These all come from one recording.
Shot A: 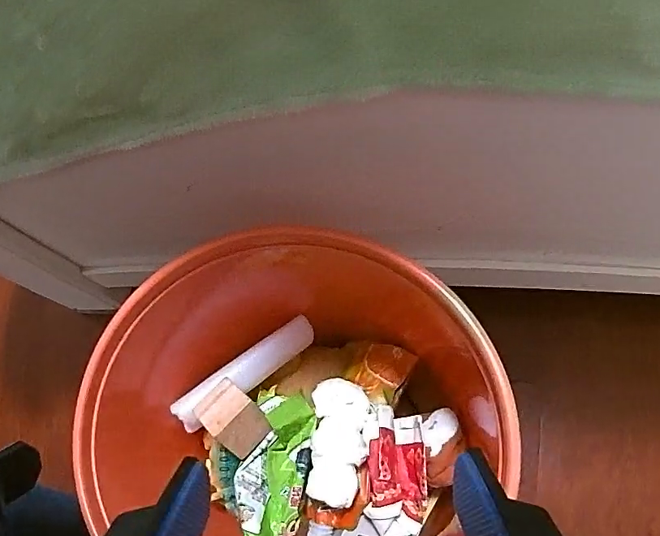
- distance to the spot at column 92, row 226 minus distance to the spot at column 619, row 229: 5.7 centimetres
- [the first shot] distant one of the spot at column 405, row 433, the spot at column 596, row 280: The spot at column 596, row 280
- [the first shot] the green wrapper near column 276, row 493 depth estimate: 30.5 centimetres
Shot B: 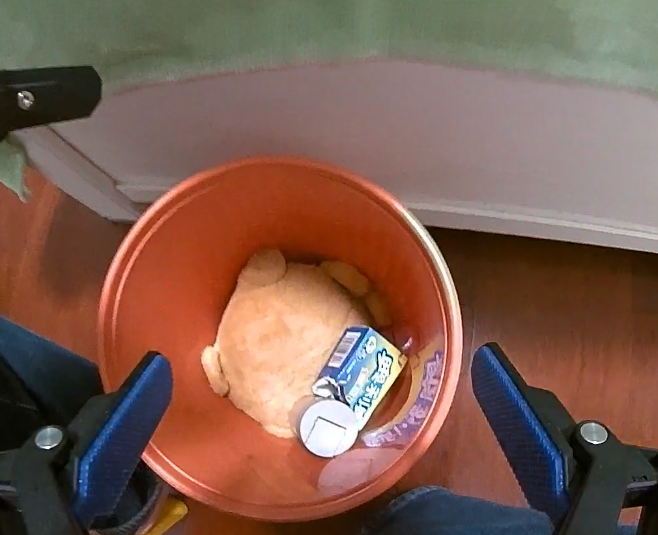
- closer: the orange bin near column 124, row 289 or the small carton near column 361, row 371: The orange bin
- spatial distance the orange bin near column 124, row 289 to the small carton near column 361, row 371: 21.5 centimetres
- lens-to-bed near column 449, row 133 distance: 27.6 centimetres
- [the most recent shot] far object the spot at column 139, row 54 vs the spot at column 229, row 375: The spot at column 229, row 375
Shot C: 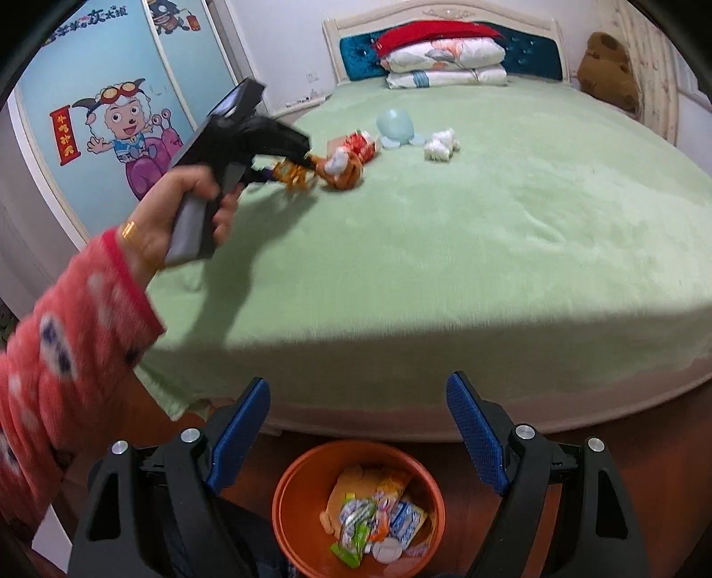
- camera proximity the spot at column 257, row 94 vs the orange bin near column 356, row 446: The spot at column 257, row 94
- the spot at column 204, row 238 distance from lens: 19.3 centimetres
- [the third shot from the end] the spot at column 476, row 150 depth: 25.9 centimetres
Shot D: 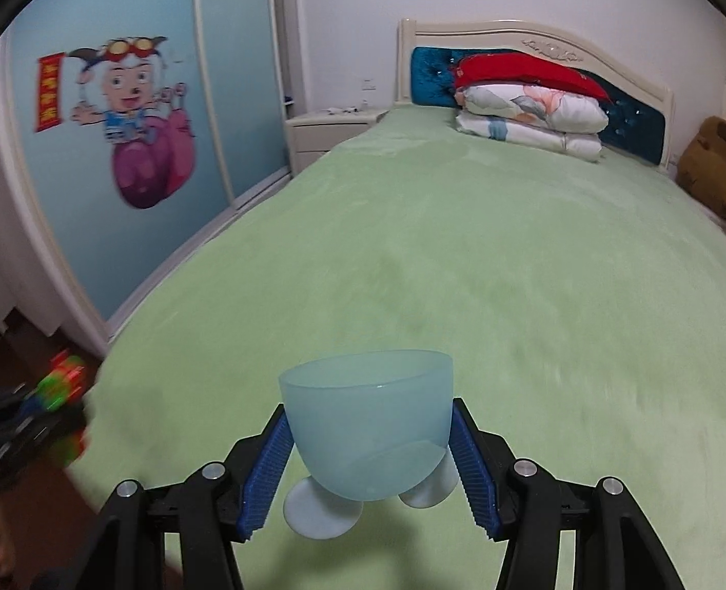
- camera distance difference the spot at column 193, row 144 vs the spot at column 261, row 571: 98.8 centimetres
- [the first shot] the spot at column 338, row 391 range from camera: 32.5 centimetres
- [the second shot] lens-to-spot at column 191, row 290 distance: 35.5 centimetres
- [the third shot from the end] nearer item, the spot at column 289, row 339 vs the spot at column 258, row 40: The spot at column 258, row 40
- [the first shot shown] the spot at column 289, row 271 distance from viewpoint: 29.6 centimetres
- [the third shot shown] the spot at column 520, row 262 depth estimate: 18.1 centimetres
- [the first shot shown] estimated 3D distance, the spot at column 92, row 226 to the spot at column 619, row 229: 40.5 centimetres
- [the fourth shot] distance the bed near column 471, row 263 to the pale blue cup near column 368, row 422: 35.4 centimetres
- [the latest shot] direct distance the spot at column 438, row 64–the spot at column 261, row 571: 201.5 centimetres
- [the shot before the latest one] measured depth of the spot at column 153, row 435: 73.7 centimetres
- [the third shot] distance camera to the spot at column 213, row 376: 30.4 centimetres
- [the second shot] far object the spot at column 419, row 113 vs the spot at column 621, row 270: The spot at column 621, row 270
